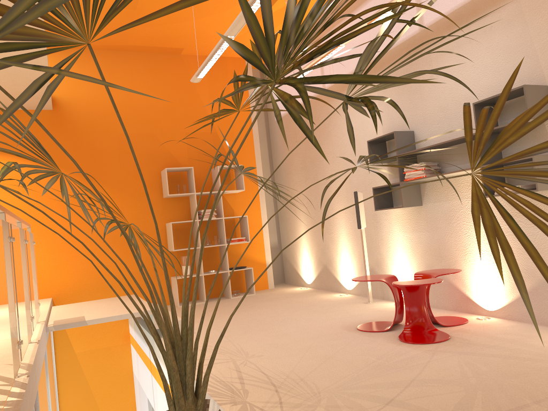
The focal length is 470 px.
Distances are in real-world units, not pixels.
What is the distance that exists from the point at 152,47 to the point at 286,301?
13.8ft

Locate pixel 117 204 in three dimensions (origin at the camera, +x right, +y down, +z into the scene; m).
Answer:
(-2.28, -0.02, 6.90)

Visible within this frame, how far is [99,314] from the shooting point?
476 centimetres

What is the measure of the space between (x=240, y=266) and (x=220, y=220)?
856mm

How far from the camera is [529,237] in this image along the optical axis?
3.82 metres

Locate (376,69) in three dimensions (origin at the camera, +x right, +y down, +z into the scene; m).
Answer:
(1.18, -1.56, 5.45)

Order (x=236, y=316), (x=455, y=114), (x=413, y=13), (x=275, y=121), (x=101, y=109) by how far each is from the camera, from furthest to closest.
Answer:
(x=275, y=121)
(x=101, y=109)
(x=236, y=316)
(x=413, y=13)
(x=455, y=114)

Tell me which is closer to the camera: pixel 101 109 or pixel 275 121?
pixel 101 109

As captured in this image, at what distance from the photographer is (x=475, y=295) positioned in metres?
4.37

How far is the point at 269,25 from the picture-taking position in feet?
3.97

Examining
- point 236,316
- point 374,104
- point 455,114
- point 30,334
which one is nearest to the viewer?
point 374,104

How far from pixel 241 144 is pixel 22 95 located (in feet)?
2.14

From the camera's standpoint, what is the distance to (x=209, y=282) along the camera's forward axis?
7352 millimetres

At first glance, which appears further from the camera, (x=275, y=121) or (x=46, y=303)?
(x=275, y=121)

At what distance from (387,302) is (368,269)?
1.39 ft

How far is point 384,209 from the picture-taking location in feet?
16.7

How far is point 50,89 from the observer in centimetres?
125

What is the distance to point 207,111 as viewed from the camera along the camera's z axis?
7.57 m

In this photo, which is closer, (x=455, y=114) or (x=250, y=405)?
(x=250, y=405)

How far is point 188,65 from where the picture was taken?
7506 mm

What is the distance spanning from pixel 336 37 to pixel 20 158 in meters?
6.28

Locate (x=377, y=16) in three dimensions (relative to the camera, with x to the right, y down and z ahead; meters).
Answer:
(0.26, -0.47, 1.18)

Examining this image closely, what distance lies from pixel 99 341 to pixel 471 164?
627 centimetres
